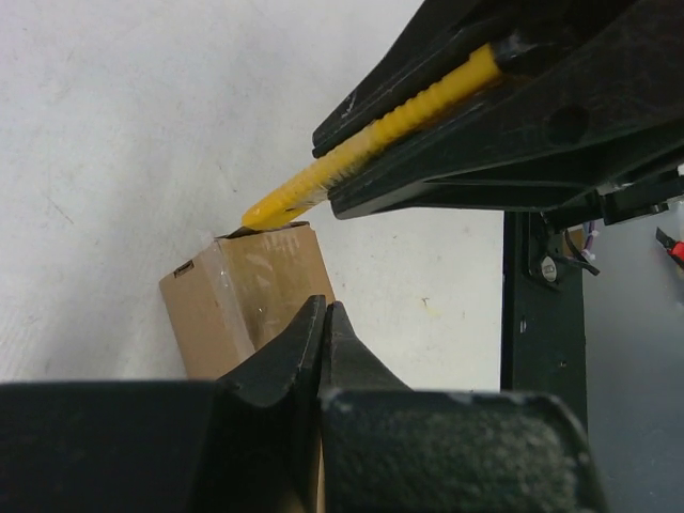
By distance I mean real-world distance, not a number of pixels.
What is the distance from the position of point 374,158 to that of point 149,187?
0.582ft

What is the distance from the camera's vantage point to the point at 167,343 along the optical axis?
241 millimetres

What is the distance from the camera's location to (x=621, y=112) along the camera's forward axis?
2.91 inches

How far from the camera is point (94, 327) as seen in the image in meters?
0.223

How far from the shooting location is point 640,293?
0.618m

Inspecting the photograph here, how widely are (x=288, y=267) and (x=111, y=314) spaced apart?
11.3 cm

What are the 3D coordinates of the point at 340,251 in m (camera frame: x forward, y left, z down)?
(0.325, -0.001, -0.007)

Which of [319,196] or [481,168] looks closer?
[481,168]

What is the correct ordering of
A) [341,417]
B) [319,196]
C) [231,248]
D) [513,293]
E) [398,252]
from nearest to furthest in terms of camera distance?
1. [341,417]
2. [319,196]
3. [231,248]
4. [398,252]
5. [513,293]

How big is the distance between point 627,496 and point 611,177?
0.538 meters

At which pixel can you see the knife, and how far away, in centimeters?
[374, 138], 12.6 centimeters

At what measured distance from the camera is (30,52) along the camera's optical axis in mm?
234

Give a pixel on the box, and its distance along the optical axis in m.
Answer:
(248, 302), 0.176 m

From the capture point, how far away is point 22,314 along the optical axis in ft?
0.678

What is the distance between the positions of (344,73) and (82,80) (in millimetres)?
208

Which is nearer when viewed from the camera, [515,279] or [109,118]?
[109,118]

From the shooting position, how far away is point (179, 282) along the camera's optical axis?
0.729 feet

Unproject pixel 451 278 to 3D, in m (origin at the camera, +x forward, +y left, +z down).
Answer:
(0.390, -0.104, 0.016)

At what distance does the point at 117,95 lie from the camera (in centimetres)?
25.5
